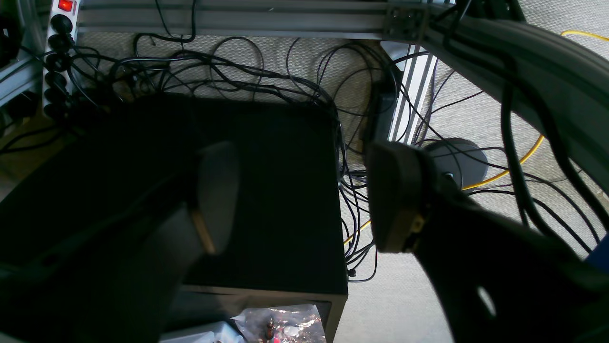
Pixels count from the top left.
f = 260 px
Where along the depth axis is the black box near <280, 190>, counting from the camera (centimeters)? About 39.1 cm.
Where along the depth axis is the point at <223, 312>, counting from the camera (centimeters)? About 30.0 cm.
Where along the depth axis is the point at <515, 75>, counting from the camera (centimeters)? About 22.9 cm.
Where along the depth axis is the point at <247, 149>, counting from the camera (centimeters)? About 47.4 cm.
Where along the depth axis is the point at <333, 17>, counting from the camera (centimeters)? About 49.9 cm.
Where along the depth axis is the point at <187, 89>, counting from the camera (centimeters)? About 64.5 cm.
